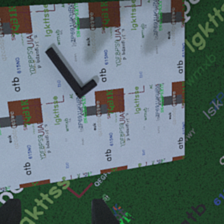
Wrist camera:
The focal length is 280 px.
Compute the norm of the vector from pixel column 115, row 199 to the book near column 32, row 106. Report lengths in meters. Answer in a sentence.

The 3D distance between pixel column 115, row 199 and the book near column 32, row 106 comes to 0.112 m.

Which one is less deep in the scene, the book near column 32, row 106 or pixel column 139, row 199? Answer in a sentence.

For the book near column 32, row 106 versus pixel column 139, row 199, closer to the camera is the book near column 32, row 106.

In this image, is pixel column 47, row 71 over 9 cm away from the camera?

Yes.

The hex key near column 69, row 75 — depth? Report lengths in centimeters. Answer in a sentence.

The depth of the hex key near column 69, row 75 is 19.7 cm.

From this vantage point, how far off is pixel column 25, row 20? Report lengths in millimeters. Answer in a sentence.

Pixel column 25, row 20 has a depth from the camera of 185 mm.

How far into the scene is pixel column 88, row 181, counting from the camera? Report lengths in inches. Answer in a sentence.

From where the picture was taken, pixel column 88, row 181 is about 9.3 in away.

